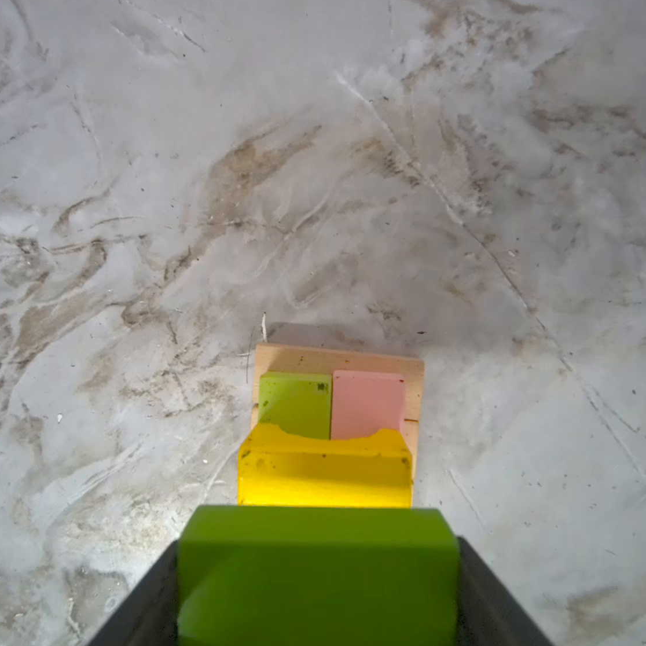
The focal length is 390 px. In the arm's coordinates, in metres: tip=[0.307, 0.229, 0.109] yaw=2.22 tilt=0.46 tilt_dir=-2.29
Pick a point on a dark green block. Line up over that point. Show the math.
Dark green block: pixel (318, 587)
Where the gripper would land: (313, 558)
Error right in the image ≈ 0.002 m
Error up in the image ≈ 0.002 m
Image right, in the arm's axes = (cos(yaw), sin(yaw)) = (cos(2.22), sin(2.22)) = (-0.605, 0.797)
Image up, in the arm's axes = (-sin(yaw), cos(yaw)) = (-0.797, -0.605)
Move = error right * image right + error up * image up = 0.002 * (-0.605, 0.797) + 0.002 * (-0.797, -0.605) = (-0.003, 0.000) m
Target = tip + move = (0.307, 0.229) + (-0.003, 0.000) = (0.304, 0.229) m
Length of the move = sqrt((-0.003)^2 + 0.000^2) = 0.003 m
Lined up before moving (within 0.02 m)? 0.003 < 0.02, so yes
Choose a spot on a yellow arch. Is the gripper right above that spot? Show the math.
Yellow arch: pixel (324, 473)
Where the gripper would land: (313, 558)
Error right in the image ≈ 0.000 m
Error up in the image ≈ 0.008 m
Image right, in the arm's axes = (cos(yaw), sin(yaw)) = (cos(2.22), sin(2.22)) = (-0.605, 0.797)
Image up, in the arm's axes = (-sin(yaw), cos(yaw)) = (-0.797, -0.605)
Move = error right * image right + error up * image up = 0.000 * (-0.605, 0.797) + 0.008 * (-0.797, -0.605) = (-0.006, -0.005) m
Target = tip + move = (0.307, 0.229) + (-0.006, -0.005) = (0.301, 0.224) m
Length of the move = sqrt((-0.006)^2 + (-0.005)^2) = 0.008 m
Lined up (within 0.02 m)? 0.008 < 0.02, so yes
